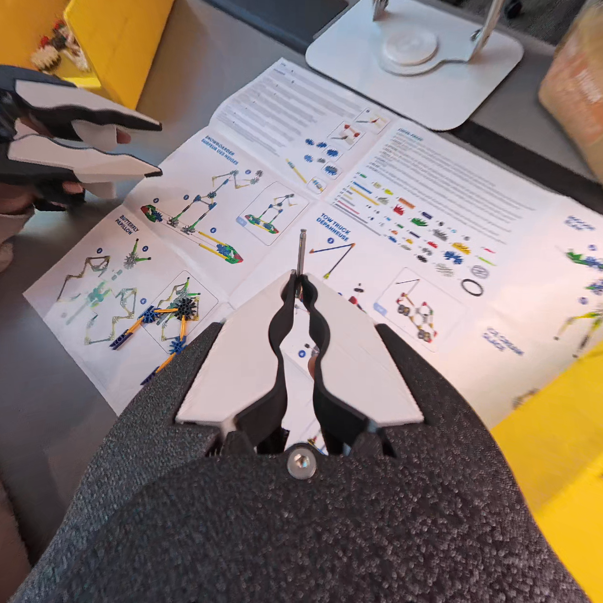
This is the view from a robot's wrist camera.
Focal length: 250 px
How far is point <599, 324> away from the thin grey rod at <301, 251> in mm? 259 millimetres
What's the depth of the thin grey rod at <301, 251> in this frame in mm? 185 millimetres
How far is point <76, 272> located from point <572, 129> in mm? 542 millimetres
